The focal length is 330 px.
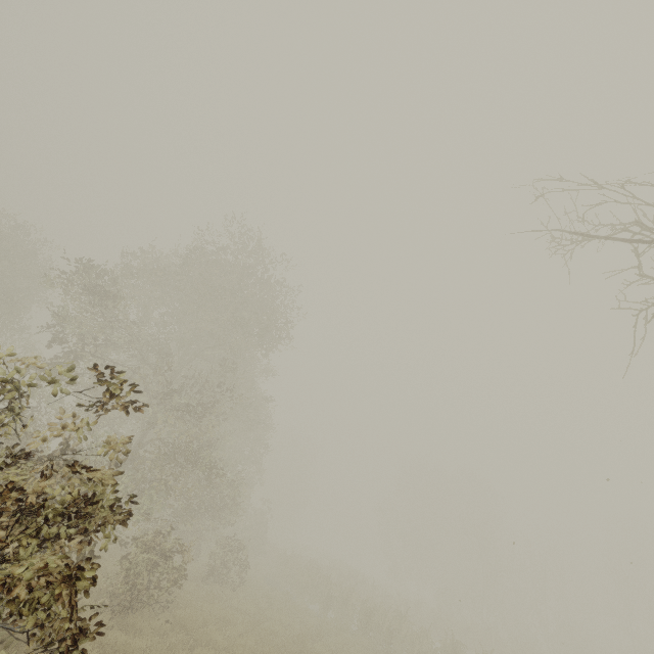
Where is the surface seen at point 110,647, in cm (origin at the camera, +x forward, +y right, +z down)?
(766, -507, 751)

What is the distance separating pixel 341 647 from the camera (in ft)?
44.8

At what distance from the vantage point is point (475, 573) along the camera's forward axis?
31.8 metres

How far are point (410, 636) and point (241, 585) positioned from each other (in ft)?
28.8

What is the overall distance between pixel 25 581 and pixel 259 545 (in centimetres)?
3095

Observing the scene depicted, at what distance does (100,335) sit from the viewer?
699 inches

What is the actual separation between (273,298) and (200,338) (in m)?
6.00

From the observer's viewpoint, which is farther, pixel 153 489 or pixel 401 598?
pixel 401 598

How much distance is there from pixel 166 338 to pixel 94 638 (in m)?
17.2

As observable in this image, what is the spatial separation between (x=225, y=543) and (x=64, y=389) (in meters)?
17.8

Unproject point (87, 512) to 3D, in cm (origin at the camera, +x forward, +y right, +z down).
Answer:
(281, -206, 159)

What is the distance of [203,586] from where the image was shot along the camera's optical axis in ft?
49.8

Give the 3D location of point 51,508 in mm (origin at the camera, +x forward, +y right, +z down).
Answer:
(2520, -2122, 1398)

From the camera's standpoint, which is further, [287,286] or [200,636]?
[287,286]

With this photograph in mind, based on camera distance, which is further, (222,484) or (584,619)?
(584,619)

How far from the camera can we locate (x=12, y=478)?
9.94ft

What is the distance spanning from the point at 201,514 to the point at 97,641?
12474mm

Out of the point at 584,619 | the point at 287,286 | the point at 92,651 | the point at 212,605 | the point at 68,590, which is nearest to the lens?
the point at 68,590

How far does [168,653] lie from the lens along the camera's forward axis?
8.46 metres

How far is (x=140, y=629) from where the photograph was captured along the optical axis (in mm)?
8539

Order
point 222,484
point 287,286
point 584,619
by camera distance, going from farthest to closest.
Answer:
1. point 584,619
2. point 287,286
3. point 222,484

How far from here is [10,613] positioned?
231 cm
